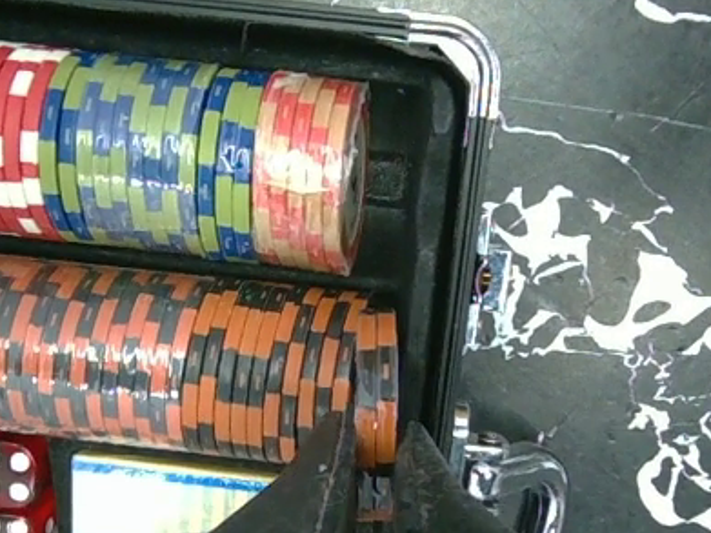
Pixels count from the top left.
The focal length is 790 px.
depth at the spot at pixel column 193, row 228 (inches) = 6
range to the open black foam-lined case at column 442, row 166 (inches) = 6
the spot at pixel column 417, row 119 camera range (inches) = 7
